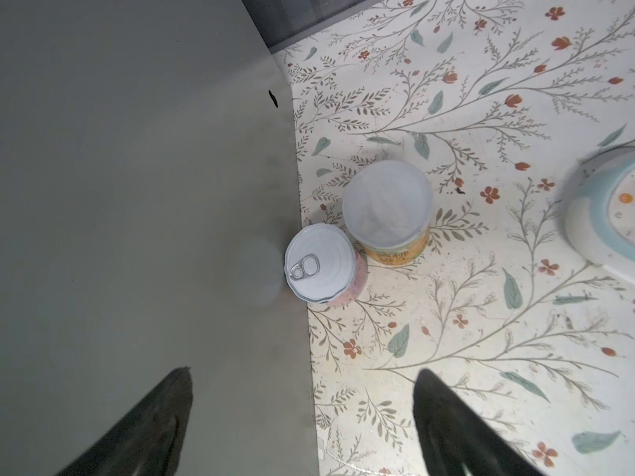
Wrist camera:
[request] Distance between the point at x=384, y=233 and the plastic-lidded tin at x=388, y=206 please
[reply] 22 millimetres
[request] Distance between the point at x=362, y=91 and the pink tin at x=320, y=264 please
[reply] 250 millimetres
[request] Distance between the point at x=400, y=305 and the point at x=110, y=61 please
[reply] 291 millimetres
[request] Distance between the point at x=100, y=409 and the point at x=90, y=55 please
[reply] 148 millimetres
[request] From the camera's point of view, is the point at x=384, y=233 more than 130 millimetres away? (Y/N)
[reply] Y
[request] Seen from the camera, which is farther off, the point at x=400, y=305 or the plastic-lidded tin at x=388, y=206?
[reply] the point at x=400, y=305
